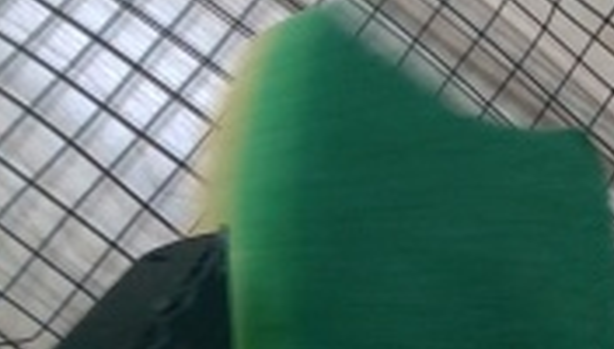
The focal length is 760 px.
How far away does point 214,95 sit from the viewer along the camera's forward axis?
20.2 centimetres

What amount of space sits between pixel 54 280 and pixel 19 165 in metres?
0.031

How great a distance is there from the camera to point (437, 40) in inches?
8.04

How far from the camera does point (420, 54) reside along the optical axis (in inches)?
7.98

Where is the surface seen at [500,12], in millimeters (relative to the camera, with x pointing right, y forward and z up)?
(53, 206, 44)

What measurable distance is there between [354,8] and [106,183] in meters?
0.078

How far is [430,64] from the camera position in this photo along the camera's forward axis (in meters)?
0.202

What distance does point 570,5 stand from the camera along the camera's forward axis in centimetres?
20.6

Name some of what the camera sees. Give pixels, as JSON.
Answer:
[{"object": "blurred sponge", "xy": [413, 294]}]

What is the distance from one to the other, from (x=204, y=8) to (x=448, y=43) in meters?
0.065

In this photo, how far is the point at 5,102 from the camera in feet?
0.672

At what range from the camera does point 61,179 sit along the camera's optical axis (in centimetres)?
19.9

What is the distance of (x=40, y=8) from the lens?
0.211m

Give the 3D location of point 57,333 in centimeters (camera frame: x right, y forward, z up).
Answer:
(-5.9, 18.8, -3.8)
